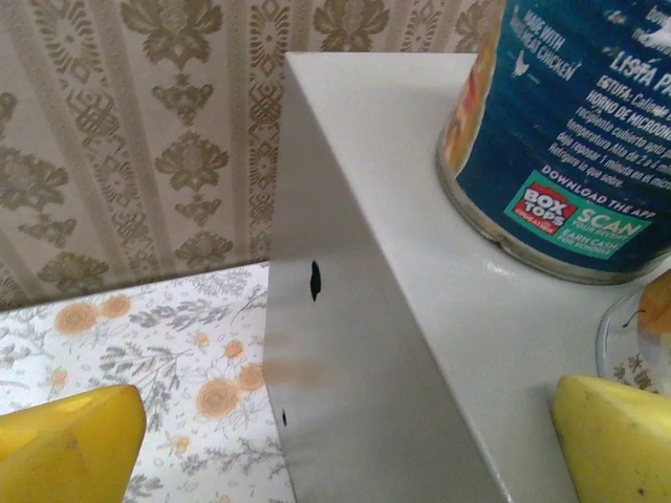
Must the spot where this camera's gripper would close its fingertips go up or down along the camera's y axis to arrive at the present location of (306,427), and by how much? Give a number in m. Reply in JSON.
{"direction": "down", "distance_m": 0.078}

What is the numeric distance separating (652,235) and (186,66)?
0.331m

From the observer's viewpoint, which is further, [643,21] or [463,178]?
[463,178]

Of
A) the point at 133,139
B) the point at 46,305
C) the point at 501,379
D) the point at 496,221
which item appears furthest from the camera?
the point at 46,305

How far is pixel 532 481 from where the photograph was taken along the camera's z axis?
0.085 meters

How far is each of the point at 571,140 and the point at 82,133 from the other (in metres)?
0.366

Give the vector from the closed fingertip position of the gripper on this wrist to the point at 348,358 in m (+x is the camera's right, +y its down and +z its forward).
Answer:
(0.002, 0.007, 0.066)

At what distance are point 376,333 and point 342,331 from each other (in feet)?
0.112

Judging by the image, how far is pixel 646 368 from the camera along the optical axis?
9.0 centimetres

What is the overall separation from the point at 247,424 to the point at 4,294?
30.3cm

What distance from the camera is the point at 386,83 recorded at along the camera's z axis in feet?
0.563

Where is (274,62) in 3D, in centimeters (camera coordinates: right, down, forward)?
(-5.5, -16.2, 34.6)

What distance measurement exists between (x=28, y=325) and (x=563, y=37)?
526 mm

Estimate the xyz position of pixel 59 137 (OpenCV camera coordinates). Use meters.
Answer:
(-0.229, -0.094, 0.331)

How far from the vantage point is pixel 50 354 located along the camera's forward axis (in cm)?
41.6

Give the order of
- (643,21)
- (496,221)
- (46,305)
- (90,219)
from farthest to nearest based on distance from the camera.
(46,305)
(90,219)
(496,221)
(643,21)

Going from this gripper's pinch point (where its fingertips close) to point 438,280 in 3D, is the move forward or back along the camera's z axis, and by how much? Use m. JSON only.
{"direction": "forward", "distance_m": 0.020}

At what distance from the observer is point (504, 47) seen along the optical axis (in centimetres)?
10.3

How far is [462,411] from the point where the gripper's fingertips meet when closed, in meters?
0.026

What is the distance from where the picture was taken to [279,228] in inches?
9.50

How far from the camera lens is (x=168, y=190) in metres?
0.412

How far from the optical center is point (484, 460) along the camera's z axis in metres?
0.086

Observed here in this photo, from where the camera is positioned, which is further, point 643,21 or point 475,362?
point 475,362

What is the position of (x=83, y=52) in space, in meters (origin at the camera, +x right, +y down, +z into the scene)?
(-0.183, -0.143, 0.289)

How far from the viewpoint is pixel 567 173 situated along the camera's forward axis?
0.098 meters

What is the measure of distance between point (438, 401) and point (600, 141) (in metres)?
0.071

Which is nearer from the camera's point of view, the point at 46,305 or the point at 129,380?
the point at 129,380
